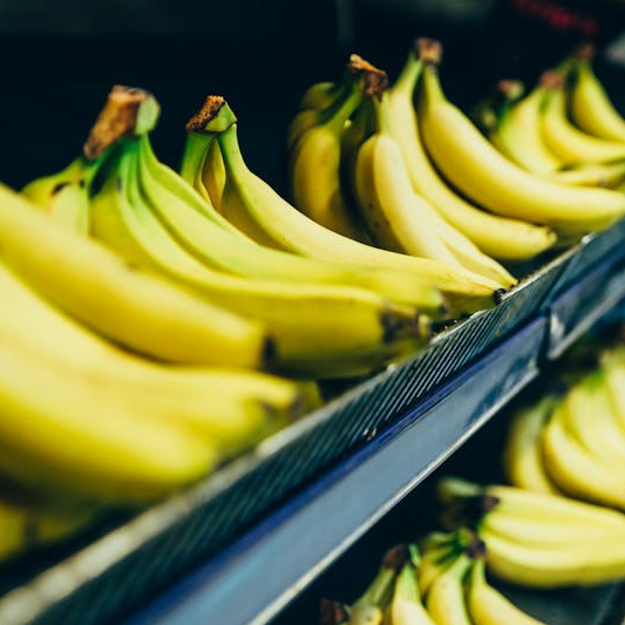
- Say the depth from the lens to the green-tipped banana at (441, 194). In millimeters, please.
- 774 millimeters
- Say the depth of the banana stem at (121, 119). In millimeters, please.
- 496 millimeters
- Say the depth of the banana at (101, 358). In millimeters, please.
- 437 millimeters
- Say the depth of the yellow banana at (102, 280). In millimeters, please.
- 450 millimeters
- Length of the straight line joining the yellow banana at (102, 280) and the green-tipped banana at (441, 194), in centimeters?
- 37.9 centimeters
